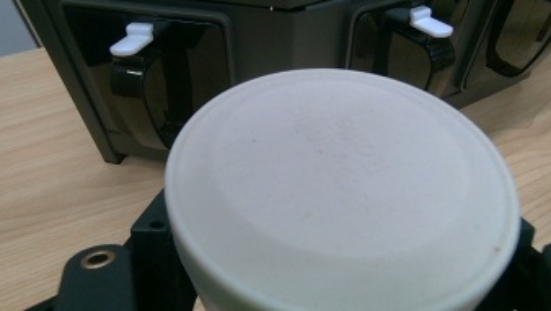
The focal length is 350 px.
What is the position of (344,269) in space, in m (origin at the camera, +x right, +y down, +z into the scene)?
(0.011, 0.019, 0.056)

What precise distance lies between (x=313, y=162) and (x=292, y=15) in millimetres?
92

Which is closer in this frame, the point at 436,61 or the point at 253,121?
the point at 253,121

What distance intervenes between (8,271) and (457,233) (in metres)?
0.22

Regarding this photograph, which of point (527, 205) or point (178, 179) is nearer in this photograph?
point (178, 179)

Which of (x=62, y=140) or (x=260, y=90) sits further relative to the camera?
(x=62, y=140)

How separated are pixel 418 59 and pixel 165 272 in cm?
15.1

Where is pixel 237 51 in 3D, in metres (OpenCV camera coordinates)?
(-0.017, -0.047, 0.161)

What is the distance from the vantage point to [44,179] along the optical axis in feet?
0.79

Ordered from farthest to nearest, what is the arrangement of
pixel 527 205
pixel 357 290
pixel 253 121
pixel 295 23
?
pixel 527 205
pixel 295 23
pixel 253 121
pixel 357 290

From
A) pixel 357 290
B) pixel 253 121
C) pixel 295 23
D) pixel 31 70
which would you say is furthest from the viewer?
pixel 31 70

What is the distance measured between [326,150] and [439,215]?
2.5 cm

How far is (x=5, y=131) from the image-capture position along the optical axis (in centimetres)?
28.0

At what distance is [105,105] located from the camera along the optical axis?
8.03 inches

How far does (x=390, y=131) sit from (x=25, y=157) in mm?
274

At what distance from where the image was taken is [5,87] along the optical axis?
1.074 feet

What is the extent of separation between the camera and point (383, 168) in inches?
2.84

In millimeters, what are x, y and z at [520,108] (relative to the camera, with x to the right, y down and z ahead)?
(199, -38, 285)

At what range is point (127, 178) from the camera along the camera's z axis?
0.781ft

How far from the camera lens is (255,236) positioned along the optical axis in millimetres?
61

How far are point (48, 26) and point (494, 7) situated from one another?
0.25 m

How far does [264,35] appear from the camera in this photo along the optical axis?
153mm

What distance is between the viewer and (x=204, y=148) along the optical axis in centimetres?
7.5
